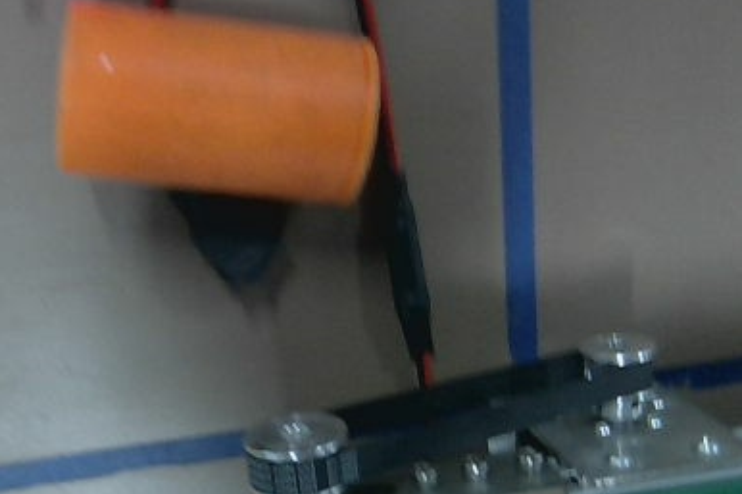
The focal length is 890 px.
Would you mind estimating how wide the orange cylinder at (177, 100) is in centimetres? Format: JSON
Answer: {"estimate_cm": 4.4}
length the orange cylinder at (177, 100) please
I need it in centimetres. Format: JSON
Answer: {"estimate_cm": 8.0}
